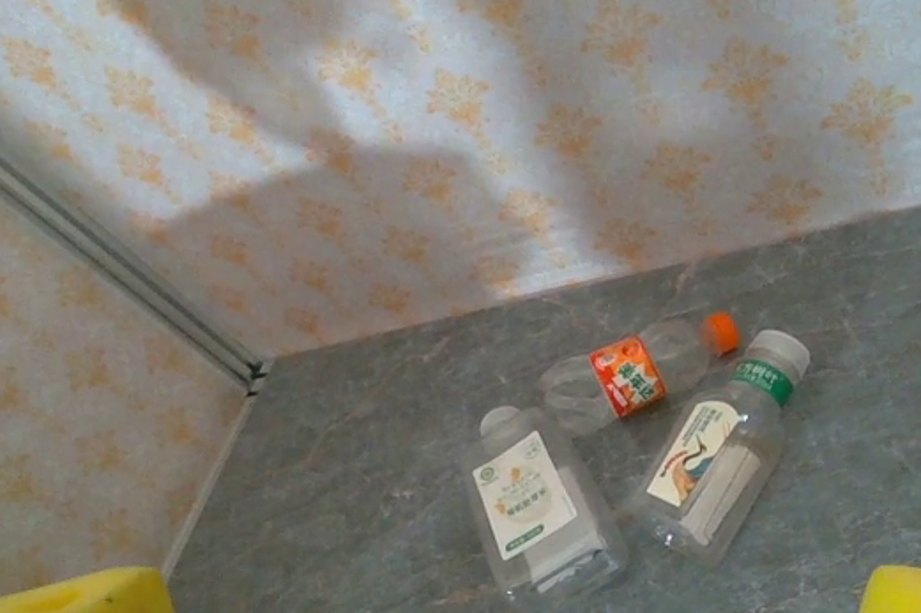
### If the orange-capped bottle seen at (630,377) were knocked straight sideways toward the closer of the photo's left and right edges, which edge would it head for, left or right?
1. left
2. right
2.

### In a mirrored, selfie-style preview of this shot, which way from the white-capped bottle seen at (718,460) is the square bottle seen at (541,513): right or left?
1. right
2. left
1.

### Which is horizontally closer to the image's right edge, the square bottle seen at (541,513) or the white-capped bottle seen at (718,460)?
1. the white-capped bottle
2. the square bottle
1.

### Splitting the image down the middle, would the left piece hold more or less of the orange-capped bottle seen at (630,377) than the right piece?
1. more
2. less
2.

